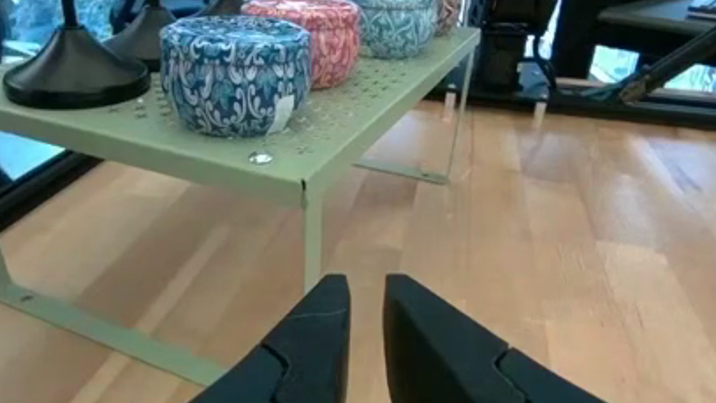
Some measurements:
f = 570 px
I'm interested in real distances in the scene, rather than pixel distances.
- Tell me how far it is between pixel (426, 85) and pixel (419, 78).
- 1.2 centimeters
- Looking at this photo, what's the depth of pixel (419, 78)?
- 32.7 centimeters
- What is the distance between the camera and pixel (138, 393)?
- 28.2 centimeters
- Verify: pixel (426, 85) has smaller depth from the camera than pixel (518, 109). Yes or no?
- Yes
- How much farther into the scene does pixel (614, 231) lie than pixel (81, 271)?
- 10.5 centimeters
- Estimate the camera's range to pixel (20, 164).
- 45.5 centimeters
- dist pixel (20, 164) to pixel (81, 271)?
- 15.6 centimeters
